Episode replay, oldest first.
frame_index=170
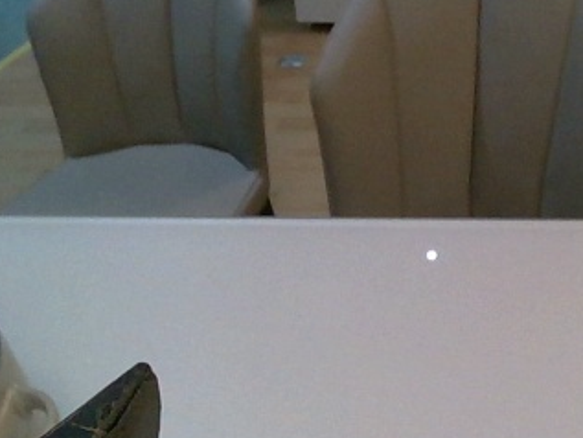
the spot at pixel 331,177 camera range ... 106.7 cm
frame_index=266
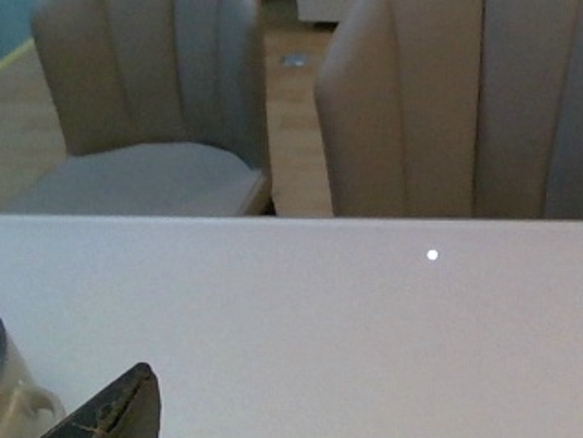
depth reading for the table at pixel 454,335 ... 62.7 cm
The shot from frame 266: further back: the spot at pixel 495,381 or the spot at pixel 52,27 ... The spot at pixel 52,27
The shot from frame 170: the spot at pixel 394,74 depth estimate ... 105.3 cm
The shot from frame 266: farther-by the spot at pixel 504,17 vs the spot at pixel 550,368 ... 43.5 cm
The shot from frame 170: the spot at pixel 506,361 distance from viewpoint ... 59.4 cm
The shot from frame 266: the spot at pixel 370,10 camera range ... 101.3 cm
